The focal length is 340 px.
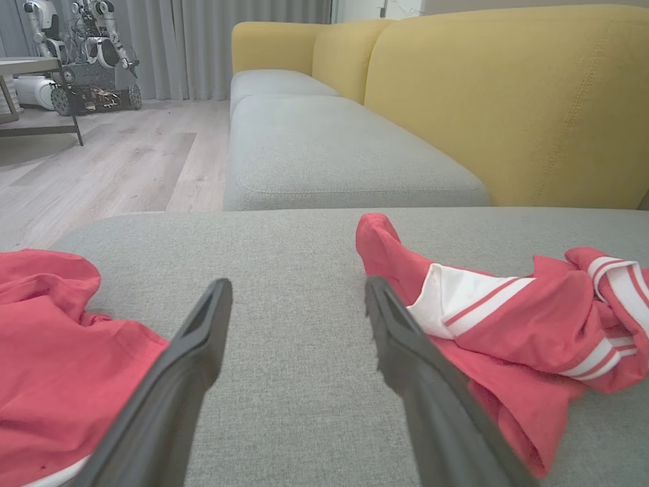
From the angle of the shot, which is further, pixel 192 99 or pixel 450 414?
pixel 192 99

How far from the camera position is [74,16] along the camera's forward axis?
8.576 feet

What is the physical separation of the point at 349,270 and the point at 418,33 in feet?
3.70

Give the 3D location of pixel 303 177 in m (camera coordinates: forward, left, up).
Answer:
(0.671, 0.042, 0.129)

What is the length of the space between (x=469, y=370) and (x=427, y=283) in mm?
69

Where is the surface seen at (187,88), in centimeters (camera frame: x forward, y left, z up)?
(334.3, 138.3, 157.4)

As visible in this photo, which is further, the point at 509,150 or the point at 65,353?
the point at 509,150

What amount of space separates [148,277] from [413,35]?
1.24 m

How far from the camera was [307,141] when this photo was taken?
816mm

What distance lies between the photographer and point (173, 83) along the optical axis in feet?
10.81

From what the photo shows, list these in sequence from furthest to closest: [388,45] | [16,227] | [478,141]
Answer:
[388,45] > [16,227] > [478,141]

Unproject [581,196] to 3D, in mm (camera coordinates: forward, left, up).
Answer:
(719, -523, 95)

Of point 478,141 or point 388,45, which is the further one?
point 388,45

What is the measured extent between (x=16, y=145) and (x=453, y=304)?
100.48 inches

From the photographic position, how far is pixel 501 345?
0.24 meters

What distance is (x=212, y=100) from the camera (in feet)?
11.25

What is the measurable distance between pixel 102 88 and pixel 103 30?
471mm

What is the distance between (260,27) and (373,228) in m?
2.84

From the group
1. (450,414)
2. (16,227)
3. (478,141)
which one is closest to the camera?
(450,414)

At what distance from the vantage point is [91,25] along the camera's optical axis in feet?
8.50

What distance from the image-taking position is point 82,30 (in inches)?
102.49

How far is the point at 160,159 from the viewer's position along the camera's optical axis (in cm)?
174.8

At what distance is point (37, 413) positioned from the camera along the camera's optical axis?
17.2 cm
